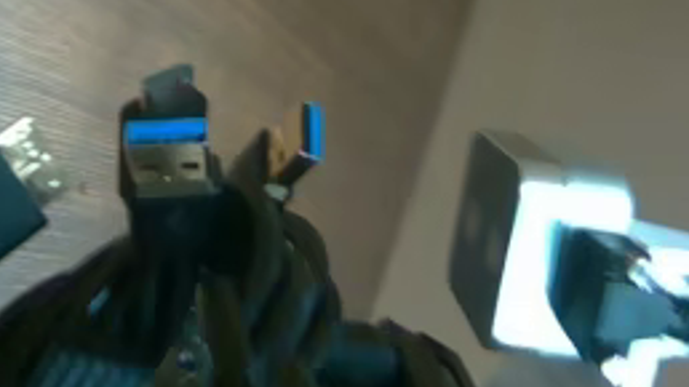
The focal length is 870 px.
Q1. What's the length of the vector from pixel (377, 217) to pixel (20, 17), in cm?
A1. They're about 55 centimeters apart.

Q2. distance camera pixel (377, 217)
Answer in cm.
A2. Somewhere near 85 centimeters.

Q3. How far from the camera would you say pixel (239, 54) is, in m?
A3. Maybe 0.52 meters.

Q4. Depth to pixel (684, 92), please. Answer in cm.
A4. I'd estimate 87 centimeters.

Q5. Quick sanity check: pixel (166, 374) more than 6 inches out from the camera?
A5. No.

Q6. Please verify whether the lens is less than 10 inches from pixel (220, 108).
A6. No.

